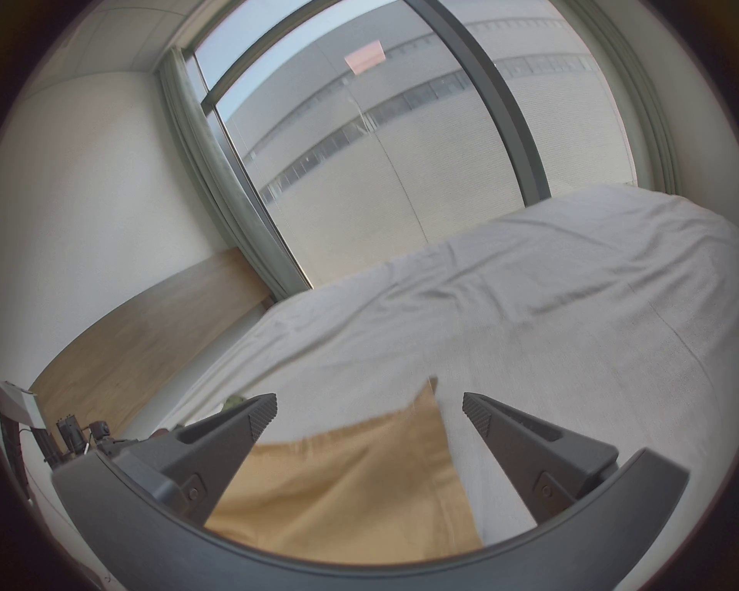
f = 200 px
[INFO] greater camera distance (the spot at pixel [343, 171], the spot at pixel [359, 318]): The spot at pixel [343, 171]
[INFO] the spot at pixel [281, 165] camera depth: 991 mm
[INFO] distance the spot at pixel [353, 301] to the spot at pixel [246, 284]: 848 mm
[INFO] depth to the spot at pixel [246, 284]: 1105 mm
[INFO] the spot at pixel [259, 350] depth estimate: 640 mm
